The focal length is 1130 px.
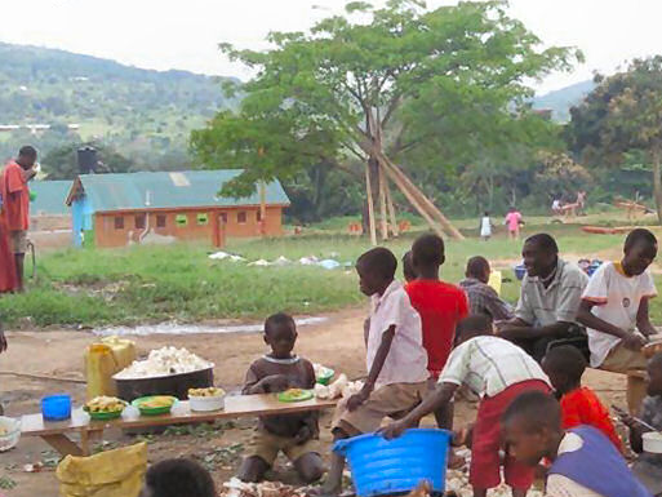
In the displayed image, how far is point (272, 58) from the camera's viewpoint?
111ft

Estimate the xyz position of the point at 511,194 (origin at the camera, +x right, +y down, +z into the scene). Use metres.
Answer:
(7.47, -2.25, 46.35)

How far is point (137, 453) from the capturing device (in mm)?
5852

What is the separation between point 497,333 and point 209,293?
9279 millimetres

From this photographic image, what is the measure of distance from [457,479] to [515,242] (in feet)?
76.9

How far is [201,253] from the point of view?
27200 millimetres

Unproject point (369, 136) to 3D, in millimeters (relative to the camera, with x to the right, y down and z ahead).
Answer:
(1176, -3347, 33973)

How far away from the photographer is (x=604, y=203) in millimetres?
47212

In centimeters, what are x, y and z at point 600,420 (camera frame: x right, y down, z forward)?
(127, 81, 521)

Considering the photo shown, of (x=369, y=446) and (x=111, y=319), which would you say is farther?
(x=111, y=319)

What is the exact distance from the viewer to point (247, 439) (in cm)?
807

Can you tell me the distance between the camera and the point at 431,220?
31193 millimetres

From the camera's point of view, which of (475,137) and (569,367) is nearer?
(569,367)

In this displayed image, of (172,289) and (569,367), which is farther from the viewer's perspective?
(172,289)

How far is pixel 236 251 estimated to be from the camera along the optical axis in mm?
29676

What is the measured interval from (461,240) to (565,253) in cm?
791

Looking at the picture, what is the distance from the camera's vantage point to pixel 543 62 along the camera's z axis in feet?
113

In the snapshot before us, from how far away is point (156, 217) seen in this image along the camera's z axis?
39147mm

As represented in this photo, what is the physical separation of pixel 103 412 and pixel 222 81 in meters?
30.4

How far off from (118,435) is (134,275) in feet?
36.6

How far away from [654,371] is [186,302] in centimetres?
1055

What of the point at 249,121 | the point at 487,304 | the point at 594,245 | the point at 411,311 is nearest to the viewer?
the point at 411,311

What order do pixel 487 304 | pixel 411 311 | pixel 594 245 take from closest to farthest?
1. pixel 411 311
2. pixel 487 304
3. pixel 594 245
